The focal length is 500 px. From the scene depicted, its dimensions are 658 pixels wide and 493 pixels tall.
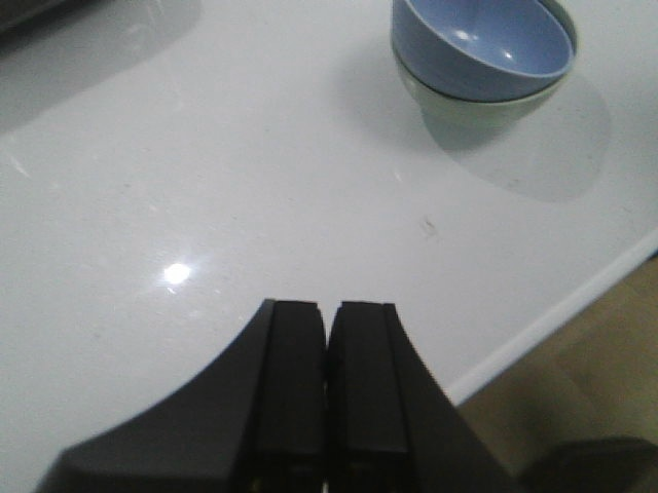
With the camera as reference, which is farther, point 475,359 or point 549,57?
point 549,57

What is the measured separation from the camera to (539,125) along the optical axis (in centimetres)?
39.8

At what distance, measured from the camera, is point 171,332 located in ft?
1.12

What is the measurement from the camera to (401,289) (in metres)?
0.34

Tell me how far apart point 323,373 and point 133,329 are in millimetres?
292

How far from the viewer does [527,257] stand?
346 millimetres

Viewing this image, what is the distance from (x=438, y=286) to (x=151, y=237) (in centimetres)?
21.3

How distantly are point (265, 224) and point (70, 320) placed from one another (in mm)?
150

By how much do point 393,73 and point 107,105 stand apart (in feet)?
0.83

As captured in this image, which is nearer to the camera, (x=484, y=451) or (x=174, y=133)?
(x=484, y=451)

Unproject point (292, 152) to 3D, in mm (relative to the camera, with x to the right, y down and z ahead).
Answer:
(-30, -58, 407)

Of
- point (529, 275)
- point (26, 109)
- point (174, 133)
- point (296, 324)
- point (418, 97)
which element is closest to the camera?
point (296, 324)

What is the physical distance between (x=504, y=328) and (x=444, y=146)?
148mm

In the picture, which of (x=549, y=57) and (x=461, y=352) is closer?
(x=461, y=352)

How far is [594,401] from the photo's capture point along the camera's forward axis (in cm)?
95.8

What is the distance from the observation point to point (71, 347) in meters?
0.34

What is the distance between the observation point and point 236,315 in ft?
1.13

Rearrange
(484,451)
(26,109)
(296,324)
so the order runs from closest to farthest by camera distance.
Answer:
(484,451) → (296,324) → (26,109)

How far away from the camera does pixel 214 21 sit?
19.42 inches

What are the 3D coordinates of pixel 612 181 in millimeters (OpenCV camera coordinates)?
(205, -31, 369)

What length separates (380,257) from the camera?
357 millimetres

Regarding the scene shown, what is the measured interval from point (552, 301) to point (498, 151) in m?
0.12

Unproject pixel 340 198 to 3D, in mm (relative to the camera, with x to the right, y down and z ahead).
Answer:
(8, -19, 382)
